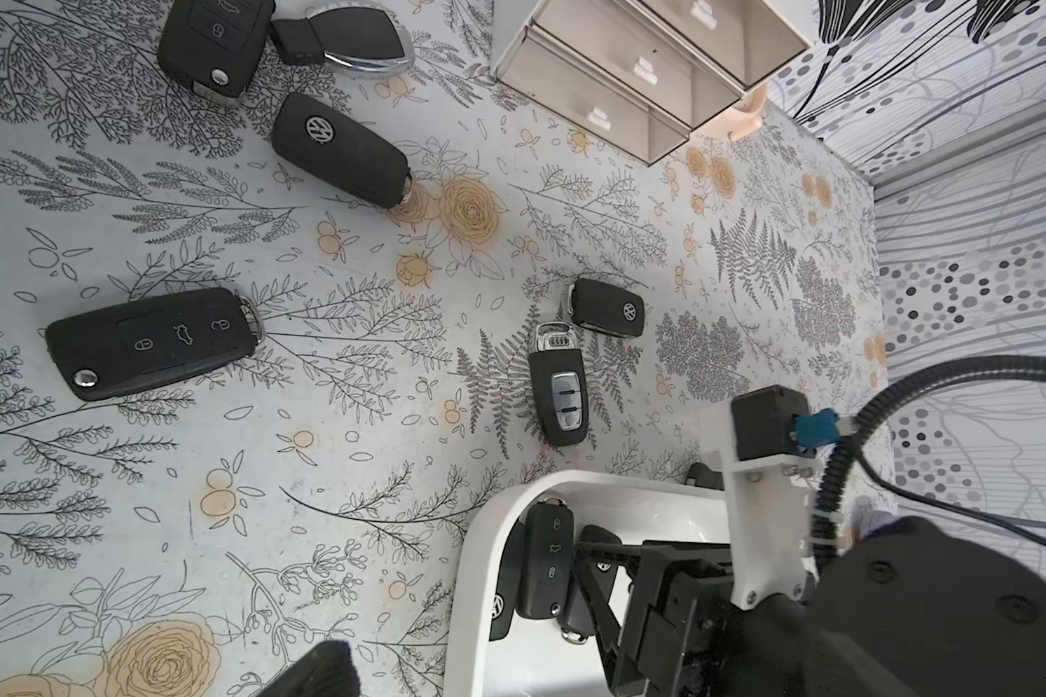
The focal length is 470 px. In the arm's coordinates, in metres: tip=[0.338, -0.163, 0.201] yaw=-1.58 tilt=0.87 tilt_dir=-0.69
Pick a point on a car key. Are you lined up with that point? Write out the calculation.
Car key: pixel (133, 347)
Spot straight below the gripper: (353, 545)
Error right in the picture: about -0.094 m
Error up in the picture: about 0.082 m
Picture right, in the arm's axes = (cos(yaw), sin(yaw)) = (cos(-1.58), sin(-1.58)) = (-0.009, -1.000)
Picture up, in the arm's axes = (-sin(yaw), cos(yaw)) = (1.000, -0.009)
Move = error right * picture right + error up * picture up = -0.094 * (-0.009, -1.000) + 0.082 * (1.000, -0.009) = (0.083, 0.093) m
Goal = tip + move = (0.338, -0.163) + (0.083, 0.093) = (0.421, -0.070) m
Distance to move = sqrt(0.083^2 + 0.093^2) = 0.125 m
Lined up (within 0.02 m)? 0.125 >= 0.02, so no
